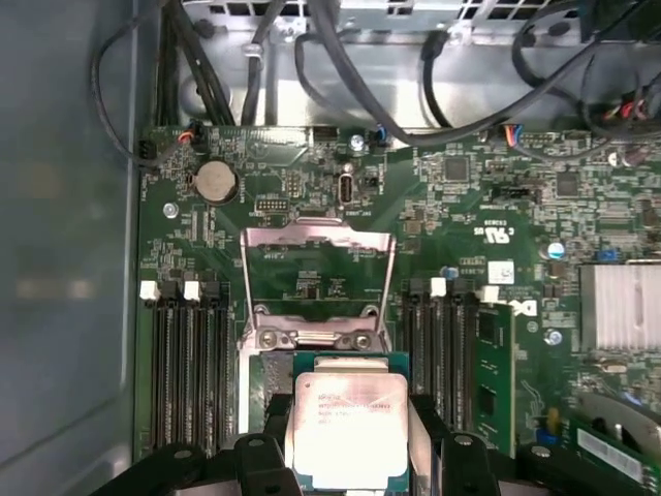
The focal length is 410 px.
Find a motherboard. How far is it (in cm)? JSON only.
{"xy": [467, 255], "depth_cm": 20.8}
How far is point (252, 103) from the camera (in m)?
0.23
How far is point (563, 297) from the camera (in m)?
0.21
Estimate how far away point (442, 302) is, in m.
0.20
